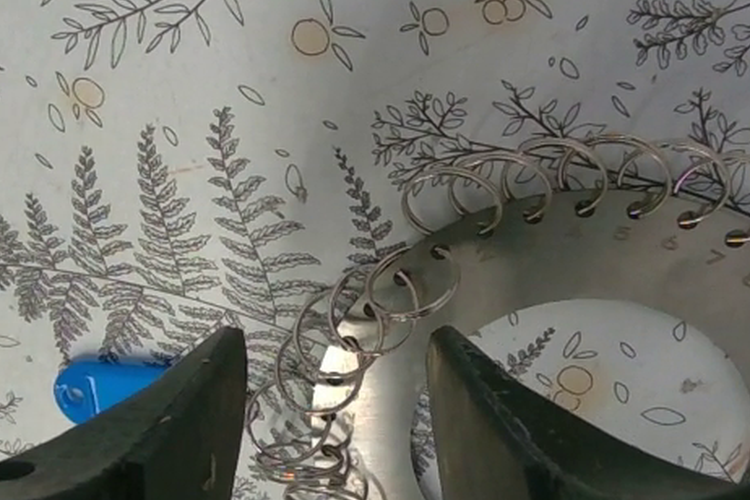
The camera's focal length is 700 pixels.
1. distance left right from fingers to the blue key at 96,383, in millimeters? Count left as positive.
+66
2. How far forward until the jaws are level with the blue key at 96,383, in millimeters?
14
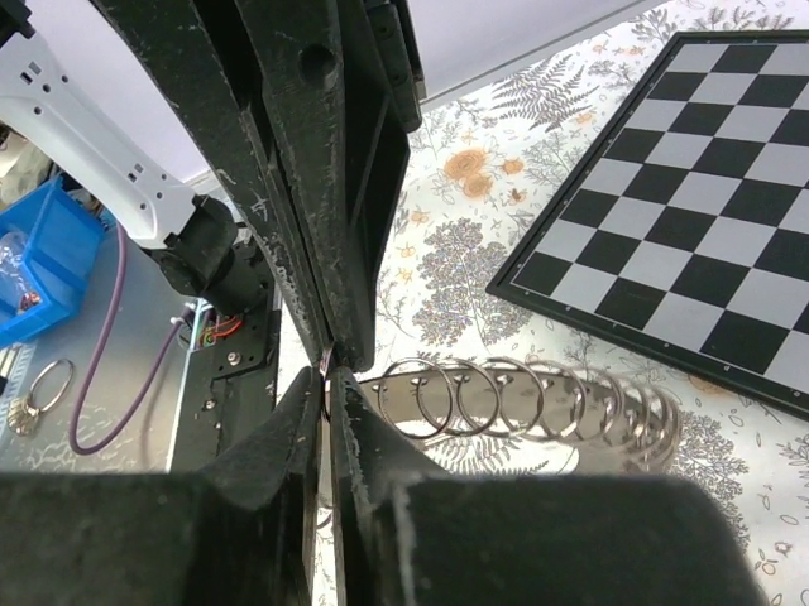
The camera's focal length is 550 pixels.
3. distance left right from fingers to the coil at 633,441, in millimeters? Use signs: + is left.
-201
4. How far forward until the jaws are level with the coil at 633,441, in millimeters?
81
